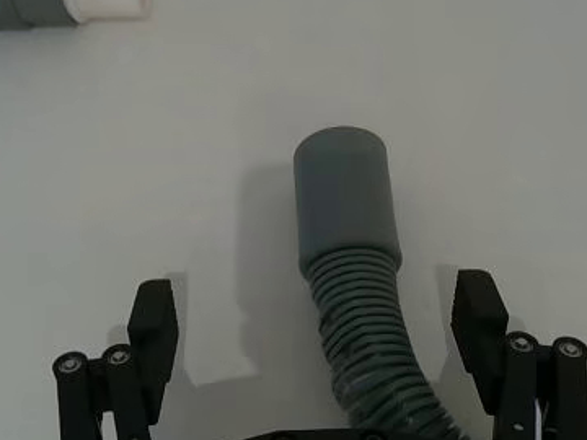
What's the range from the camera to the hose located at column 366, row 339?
158mm
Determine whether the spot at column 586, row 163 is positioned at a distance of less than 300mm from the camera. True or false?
true
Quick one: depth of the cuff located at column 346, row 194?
164mm
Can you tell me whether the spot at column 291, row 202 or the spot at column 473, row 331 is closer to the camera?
the spot at column 473, row 331
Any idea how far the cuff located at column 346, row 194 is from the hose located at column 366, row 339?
37mm
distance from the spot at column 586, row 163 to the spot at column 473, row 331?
70mm
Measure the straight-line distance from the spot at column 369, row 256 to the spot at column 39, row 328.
97mm
